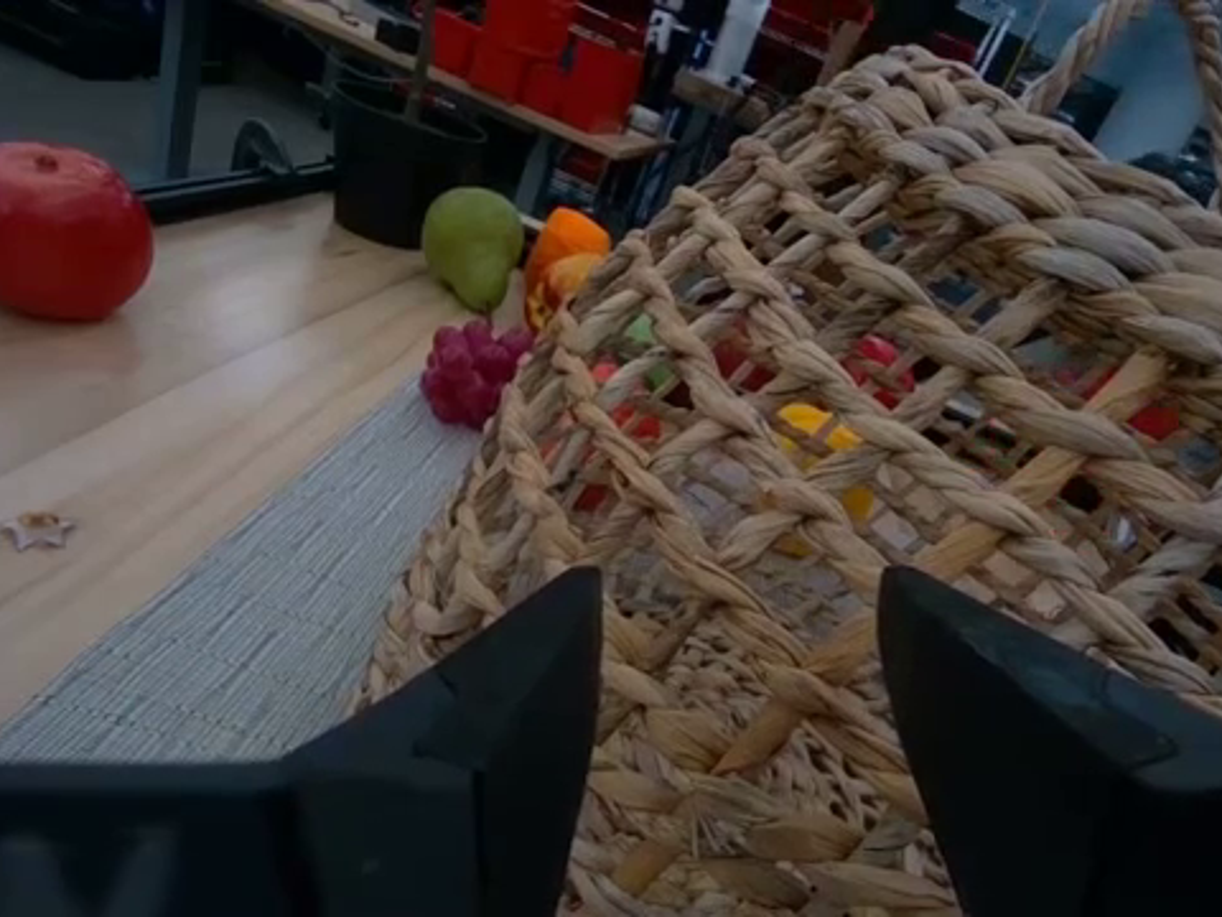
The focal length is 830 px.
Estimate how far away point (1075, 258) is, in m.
0.13
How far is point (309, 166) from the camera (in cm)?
71.6
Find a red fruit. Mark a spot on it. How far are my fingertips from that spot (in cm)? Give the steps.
Where the fingertips would meet: pixel (753, 604), depth ~ 11.0 cm
Red fruit: pixel (49, 217), depth ~ 37.3 cm
Forward = object depth - fingertip depth = 37.3 - 11.0 = 26.3 cm
Right of the fingertips ~ -29.7 cm
Down from the fingertips ~ -13.0 cm
Straight-line distance = sqrt(forward**2 + right**2 + down**2) = sqrt(26.3**2 + (-29.7)**2 + (-13.0)**2) = 41.7 cm
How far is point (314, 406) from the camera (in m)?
0.42
